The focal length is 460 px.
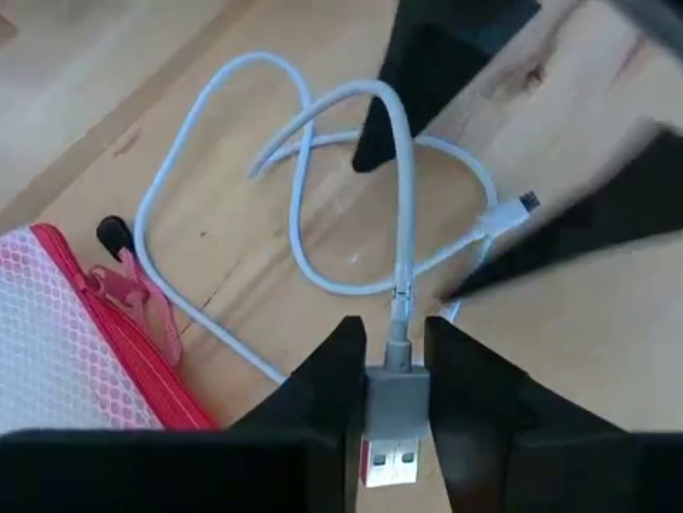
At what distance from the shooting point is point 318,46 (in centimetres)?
21.4

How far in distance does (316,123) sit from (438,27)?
0.089m

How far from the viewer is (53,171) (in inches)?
8.16

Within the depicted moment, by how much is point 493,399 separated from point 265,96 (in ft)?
0.590

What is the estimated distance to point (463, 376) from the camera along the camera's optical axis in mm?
75

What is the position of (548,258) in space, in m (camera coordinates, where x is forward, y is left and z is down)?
(0.115, -0.052, 0.001)

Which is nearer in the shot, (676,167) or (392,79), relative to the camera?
(676,167)

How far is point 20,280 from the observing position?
0.165 metres

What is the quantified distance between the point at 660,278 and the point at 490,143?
3.29 inches

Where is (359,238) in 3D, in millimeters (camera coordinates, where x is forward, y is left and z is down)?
(187, -7, -7)

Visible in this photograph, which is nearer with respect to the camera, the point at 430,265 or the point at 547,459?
the point at 547,459

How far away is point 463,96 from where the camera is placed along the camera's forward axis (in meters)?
0.202

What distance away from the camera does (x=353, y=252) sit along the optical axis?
18.6 centimetres

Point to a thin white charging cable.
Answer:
(309, 214)

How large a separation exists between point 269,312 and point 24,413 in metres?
0.089

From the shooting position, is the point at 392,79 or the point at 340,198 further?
the point at 340,198

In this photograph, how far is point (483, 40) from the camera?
0.131 meters

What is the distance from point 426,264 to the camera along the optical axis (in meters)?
0.182
